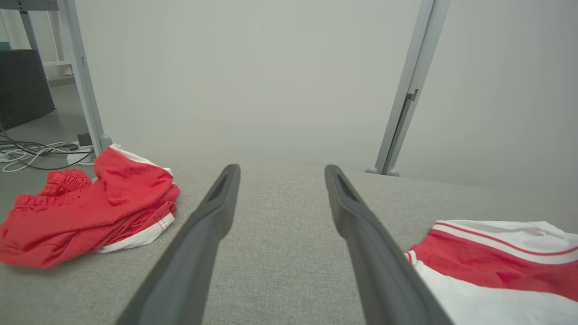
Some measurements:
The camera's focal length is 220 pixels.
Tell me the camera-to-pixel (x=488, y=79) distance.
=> It's roughly 0.588 metres from the lens.
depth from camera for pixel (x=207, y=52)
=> I'd say 0.639 metres.
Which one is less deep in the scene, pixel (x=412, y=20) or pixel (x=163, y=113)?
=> That would be pixel (x=412, y=20).
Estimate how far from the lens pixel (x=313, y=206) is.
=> About 0.322 metres.
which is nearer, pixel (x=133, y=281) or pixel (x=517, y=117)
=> Closer: pixel (x=133, y=281)
